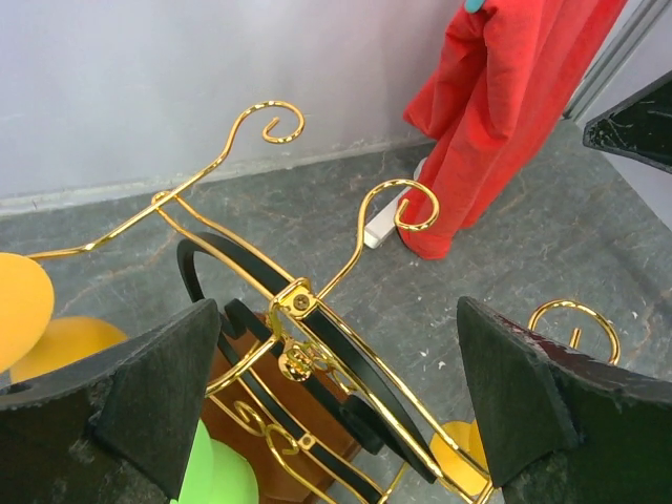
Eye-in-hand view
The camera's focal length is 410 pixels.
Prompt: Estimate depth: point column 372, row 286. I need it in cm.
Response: 54.4

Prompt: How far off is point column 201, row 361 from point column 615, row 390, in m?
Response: 0.109

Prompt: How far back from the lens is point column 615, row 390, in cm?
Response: 6.7

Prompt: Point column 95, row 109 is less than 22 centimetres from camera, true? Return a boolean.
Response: false

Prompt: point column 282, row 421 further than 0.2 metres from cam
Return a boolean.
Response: true

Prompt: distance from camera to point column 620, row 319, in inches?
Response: 22.7

